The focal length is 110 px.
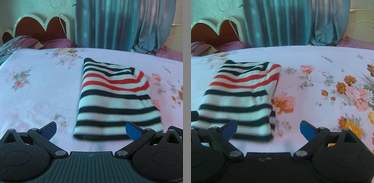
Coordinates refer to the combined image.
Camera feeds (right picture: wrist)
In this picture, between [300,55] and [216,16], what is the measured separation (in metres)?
1.590

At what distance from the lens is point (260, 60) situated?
17.80 inches

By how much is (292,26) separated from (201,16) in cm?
143.0

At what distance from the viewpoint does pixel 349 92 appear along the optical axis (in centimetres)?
29.3

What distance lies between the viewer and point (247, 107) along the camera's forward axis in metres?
0.251

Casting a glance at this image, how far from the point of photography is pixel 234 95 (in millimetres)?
275

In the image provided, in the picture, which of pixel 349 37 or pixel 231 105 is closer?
pixel 231 105

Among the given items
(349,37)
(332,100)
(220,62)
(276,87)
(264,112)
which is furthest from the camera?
(349,37)

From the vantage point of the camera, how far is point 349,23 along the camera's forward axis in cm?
122.4

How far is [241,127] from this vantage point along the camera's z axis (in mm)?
223

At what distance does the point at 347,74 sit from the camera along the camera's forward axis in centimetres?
35.7

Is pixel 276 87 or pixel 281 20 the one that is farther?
pixel 281 20

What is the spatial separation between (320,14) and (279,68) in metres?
1.379

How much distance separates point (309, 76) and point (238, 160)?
1.111 ft

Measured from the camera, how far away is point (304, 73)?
1.212ft

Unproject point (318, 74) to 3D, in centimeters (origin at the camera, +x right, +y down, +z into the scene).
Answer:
(12.4, -5.7, 36.0)

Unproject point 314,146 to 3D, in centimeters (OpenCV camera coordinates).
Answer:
(2.2, 3.6, 6.6)
